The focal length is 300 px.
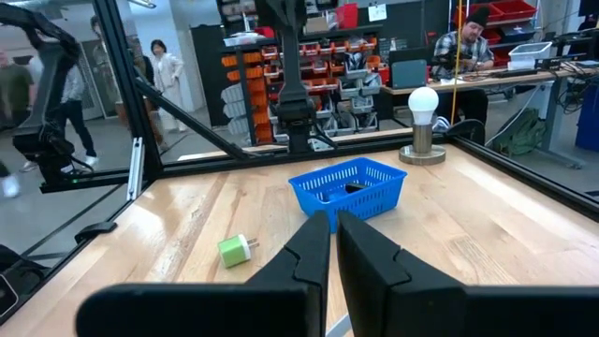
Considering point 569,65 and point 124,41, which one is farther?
point 569,65

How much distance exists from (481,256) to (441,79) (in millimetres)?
2200

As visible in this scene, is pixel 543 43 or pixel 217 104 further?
pixel 217 104

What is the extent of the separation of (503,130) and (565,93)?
0.503m

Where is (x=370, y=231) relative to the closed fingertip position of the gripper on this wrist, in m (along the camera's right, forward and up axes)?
(0.009, -0.025, 0.001)

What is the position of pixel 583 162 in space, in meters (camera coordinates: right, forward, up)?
(2.193, 2.320, 0.058)

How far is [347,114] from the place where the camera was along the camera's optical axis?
226.6cm

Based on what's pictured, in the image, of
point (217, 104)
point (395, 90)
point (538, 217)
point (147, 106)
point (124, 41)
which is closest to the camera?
point (538, 217)

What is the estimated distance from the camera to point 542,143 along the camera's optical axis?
254.1 cm

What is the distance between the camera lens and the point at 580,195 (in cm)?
41.9

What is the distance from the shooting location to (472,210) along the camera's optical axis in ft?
1.455

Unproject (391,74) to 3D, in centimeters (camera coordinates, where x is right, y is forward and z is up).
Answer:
(62.7, 208.8, 66.2)

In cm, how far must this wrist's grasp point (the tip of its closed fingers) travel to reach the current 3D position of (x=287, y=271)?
4.9

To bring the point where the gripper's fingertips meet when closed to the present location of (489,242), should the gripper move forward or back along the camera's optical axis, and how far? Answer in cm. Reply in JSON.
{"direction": "forward", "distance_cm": 26.1}

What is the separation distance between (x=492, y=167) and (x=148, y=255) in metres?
0.616

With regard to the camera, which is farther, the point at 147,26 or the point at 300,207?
the point at 147,26

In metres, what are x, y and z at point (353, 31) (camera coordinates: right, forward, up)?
(0.351, 2.028, 0.934)

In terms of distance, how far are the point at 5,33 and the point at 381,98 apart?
14.024 ft

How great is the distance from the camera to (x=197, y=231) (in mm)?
480

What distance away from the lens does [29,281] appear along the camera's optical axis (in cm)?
38.9

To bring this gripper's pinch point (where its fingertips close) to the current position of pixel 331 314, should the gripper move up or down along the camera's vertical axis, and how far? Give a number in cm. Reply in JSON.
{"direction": "down", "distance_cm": 12.5}

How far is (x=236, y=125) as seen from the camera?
2748 millimetres

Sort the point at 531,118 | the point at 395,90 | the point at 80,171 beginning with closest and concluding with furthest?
the point at 80,171
the point at 395,90
the point at 531,118

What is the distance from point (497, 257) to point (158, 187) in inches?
25.56

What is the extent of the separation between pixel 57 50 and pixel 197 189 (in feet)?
1.576

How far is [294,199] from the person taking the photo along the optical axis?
1.791ft

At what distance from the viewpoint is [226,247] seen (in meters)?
0.381
